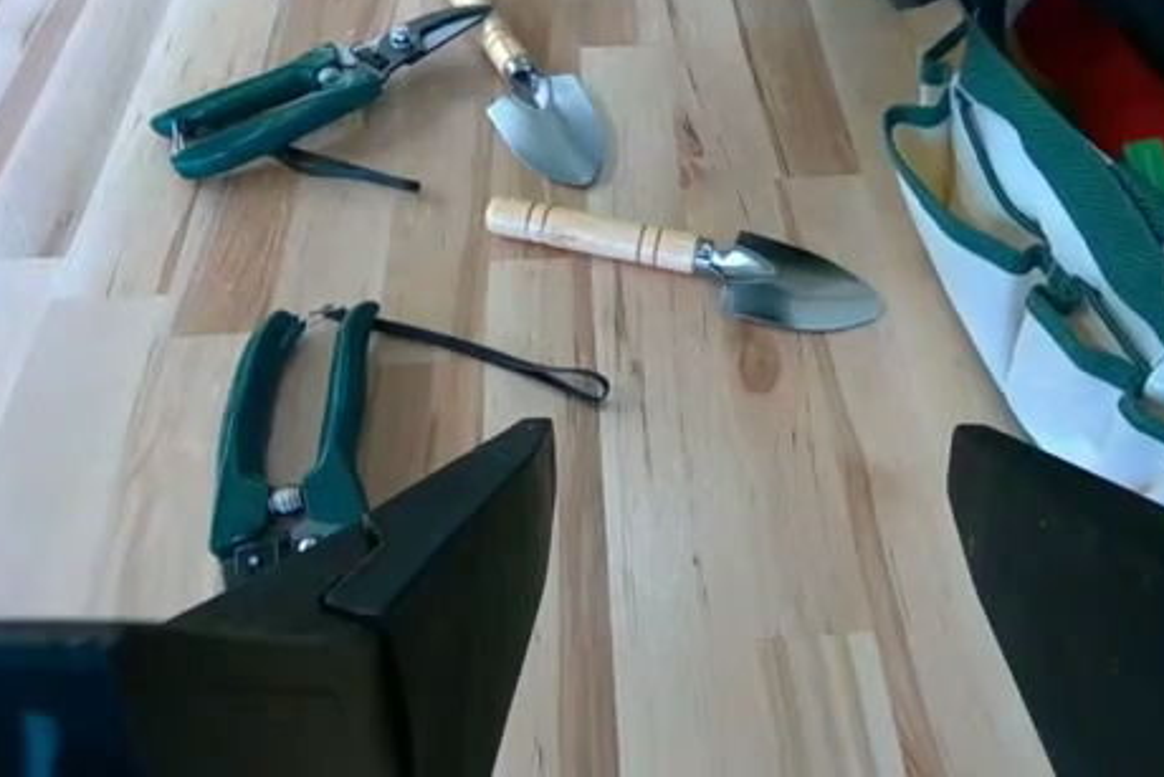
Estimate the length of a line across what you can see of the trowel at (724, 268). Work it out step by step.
Real size ≈ 17.6 cm
Edges: (492, 202), (879, 313)
Size in the image = √((879 - 492)² + (313 - 202)²) = 403 px
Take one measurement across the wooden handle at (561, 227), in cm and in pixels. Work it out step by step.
Real size ≈ 9.3 cm
Edges: (486, 213), (695, 254)
Size in the image = √((695 - 486)² + (254 - 213)²) = 213 px
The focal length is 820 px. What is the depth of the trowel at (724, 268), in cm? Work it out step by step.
Distance = focal length × real size / size in the image = 820 × 17.6 / 403 = 35.8 cm
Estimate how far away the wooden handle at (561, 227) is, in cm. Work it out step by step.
Distance = focal length × real size / size in the image = 820 × 9.3 / 213 = 35.8 cm
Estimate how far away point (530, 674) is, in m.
0.266
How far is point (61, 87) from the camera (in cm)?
41.0
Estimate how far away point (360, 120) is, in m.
0.408
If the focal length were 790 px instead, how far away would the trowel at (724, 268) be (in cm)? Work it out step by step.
Distance = focal length × real size / size in the image = 790 × 17.6 / 403 = 34.5 cm
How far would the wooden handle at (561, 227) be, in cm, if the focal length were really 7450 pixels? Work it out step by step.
Distance = focal length × real size / size in the image = 7450 × 9.3 / 213 = 325.3 cm
